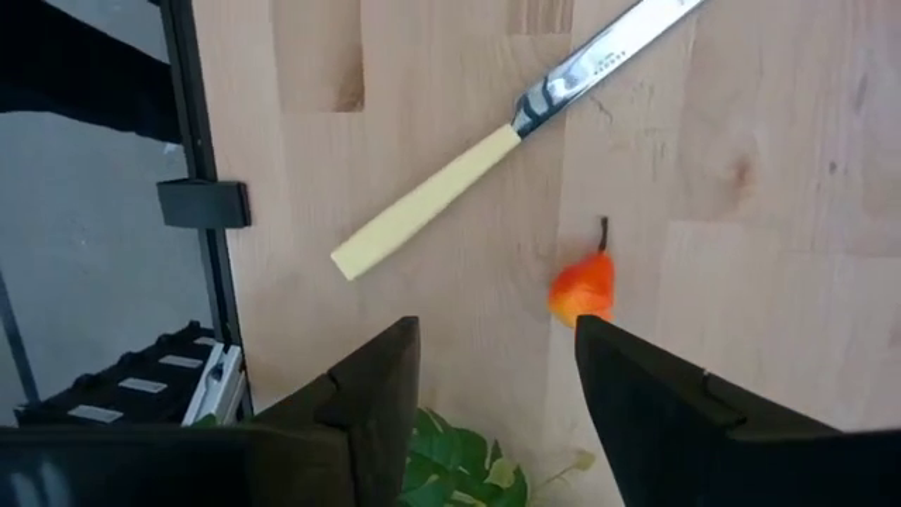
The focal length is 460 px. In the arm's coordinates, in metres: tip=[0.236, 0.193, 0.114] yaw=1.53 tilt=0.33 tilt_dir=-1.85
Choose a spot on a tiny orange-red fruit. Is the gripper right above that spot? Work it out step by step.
Tiny orange-red fruit: at (582, 289)
Going straight down, the gripper lands at: (551, 232)
Gap right in the picture ≈ 0.017 m
Gap up in the picture ≈ -0.018 m
Picture right, in the arm's axes = (cos(yaw), sin(yaw)) = (cos(1.53), sin(1.53)) = (0.041, 0.999)
Picture up, in the arm's axes = (-sin(yaw), cos(yaw)) = (-0.999, 0.041)
Move = gap right × picture right + gap up × picture up = 0.017 × (0.041, 0.999) + (-0.018) × (-0.999, 0.041) = (0.019, 0.016) m
Target = tip + move = (0.236, 0.193) + (0.019, 0.016) = (0.255, 0.209) m
Distance to move = √(0.019² + 0.016²) = 0.025 m
Lined up (within 0.02 m)? 0.025 ≥ 0.02, so no
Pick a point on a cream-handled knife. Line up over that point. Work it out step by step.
Cream-handled knife: at (494, 148)
Going straight down, the gripper lands at: (551, 232)
Gap right in the picture ≈ -0.026 m
Gap up in the picture ≈ 0.038 m
Picture right, in the arm's axes = (cos(yaw), sin(yaw)) = (cos(1.53), sin(1.53)) = (0.041, 0.999)
Picture up, in the arm's axes = (-sin(yaw), cos(yaw)) = (-0.999, 0.041)
Move = gap right × picture right + gap up × picture up = -0.026 × (0.041, 0.999) + 0.038 × (-0.999, 0.041) = (-0.039, -0.024) m
Target = tip + move = (0.236, 0.193) + (-0.039, -0.024) = (0.197, 0.169) m
Distance to move = √((-0.039)² + (-0.024)²) = 0.046 m
Lined up to begin with (within 0.02 m)? 0.046 ≥ 0.02, so no
